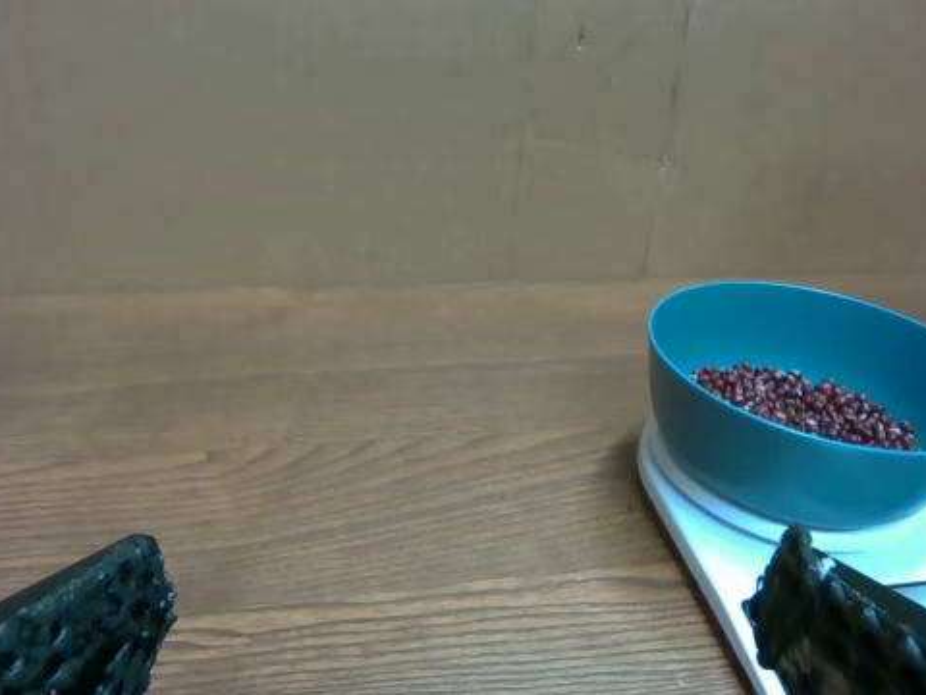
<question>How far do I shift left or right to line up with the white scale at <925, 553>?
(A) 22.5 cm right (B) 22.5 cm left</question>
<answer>A</answer>
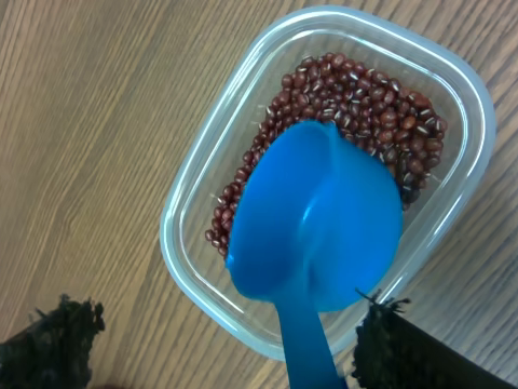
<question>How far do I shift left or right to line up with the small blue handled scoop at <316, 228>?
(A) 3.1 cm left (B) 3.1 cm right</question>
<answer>B</answer>
